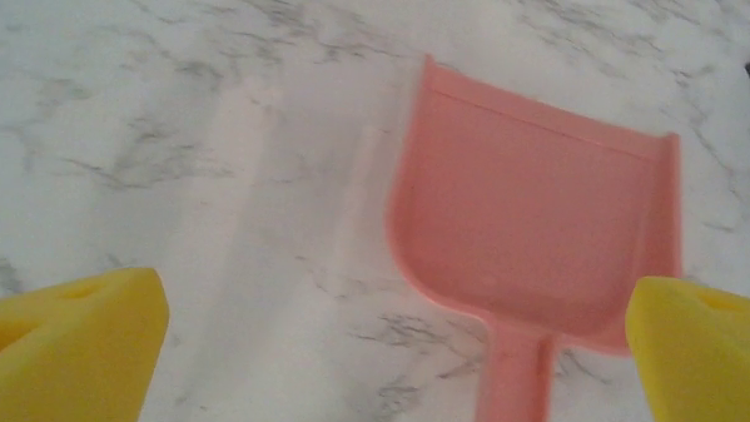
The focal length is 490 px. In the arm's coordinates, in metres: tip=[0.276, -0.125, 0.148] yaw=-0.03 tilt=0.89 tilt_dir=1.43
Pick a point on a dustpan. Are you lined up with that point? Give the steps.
Dustpan: at (532, 211)
Where the gripper would land if lowered vertically: (356, 319)
Gap right in the image ≈ 0.088 m
Gap up in the image ≈ 0.054 m
Image right, in the arm's axes = (cos(yaw), sin(yaw)) = (cos(-0.03), sin(-0.03)) = (1.000, -0.030)
Image up, in the arm's axes = (-sin(yaw), cos(yaw)) = (0.030, 1.000)
Move = gap right · image right + gap up · image up = 0.088 · (1.000, -0.030) + 0.054 · (0.030, 1.000) = (0.090, 0.051) m
Goal = tip + move = (0.276, -0.125) + (0.090, 0.051) = (0.366, -0.074) m
Length of the move = √(0.090² + 0.051²) = 0.103 m
Lined up (within 0.02 m)? 0.103 ≥ 0.02, so no
